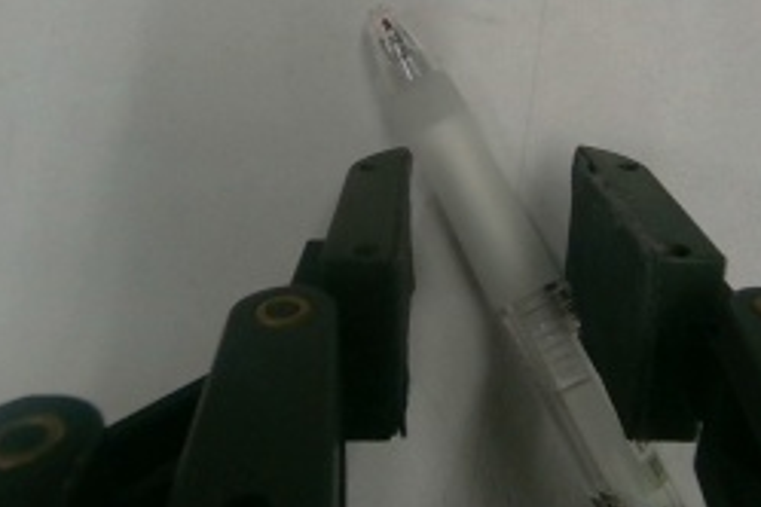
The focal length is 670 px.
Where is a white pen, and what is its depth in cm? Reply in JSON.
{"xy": [432, 120], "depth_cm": 11.5}
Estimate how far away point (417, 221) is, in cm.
11.3
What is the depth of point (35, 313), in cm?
11.1
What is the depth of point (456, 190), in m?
0.11
